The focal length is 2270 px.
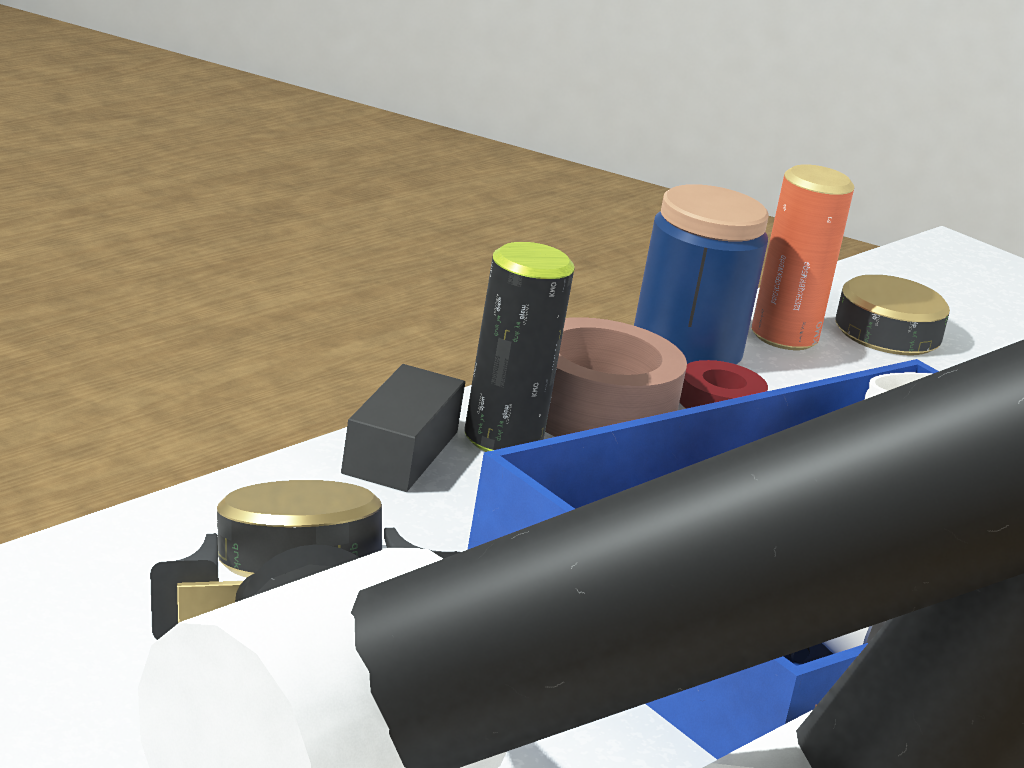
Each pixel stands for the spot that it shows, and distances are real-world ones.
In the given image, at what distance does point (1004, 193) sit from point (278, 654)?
3890mm

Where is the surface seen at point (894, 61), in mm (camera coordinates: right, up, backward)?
(765, 645, -4542)

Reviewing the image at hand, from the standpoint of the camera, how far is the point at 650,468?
1412 millimetres

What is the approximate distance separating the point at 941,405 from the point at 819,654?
1.761ft

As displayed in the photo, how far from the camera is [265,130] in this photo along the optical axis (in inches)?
186.68

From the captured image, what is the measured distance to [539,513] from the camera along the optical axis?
128.8 centimetres

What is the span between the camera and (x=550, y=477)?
1.356 metres

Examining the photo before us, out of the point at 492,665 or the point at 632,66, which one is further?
the point at 632,66

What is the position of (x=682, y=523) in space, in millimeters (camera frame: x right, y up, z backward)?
(62, -51, -823)

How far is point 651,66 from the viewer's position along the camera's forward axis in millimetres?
4731

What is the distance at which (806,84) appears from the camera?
15.169 ft

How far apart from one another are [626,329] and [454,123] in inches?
133.65

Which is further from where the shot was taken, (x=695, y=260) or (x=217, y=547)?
(x=695, y=260)

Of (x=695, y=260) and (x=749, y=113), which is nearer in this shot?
(x=695, y=260)

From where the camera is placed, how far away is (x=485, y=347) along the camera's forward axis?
146.6cm

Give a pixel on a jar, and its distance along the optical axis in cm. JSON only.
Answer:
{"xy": [704, 271], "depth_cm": 162.4}

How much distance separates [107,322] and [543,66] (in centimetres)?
141.7

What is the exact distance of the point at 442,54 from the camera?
16.055ft
